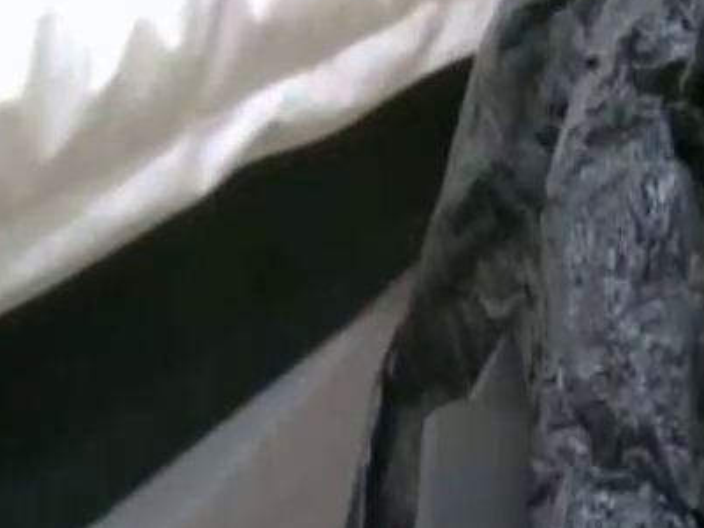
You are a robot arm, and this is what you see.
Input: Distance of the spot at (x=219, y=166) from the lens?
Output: Measured from the camera, the spot at (x=219, y=166) is 0.45 metres away.
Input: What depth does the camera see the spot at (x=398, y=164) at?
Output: Along the camera's viewing axis, the spot at (x=398, y=164) is 0.63 metres out.
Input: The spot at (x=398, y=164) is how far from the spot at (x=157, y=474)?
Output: Taking depth into account, the spot at (x=157, y=474) and the spot at (x=398, y=164) are 0.25 metres apart.
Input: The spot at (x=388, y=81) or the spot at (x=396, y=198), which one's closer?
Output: Looking at the spot at (x=396, y=198) and the spot at (x=388, y=81), the camera sits closer to the spot at (x=388, y=81).
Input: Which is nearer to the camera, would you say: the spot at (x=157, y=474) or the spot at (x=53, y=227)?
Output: Of the spot at (x=157, y=474) and the spot at (x=53, y=227), the shallower in depth is the spot at (x=53, y=227).
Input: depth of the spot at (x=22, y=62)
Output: The picture puts the spot at (x=22, y=62) at a depth of 0.35 metres.
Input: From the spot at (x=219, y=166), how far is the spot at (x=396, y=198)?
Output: The vector from the spot at (x=219, y=166) to the spot at (x=396, y=198) has a length of 0.22 metres.
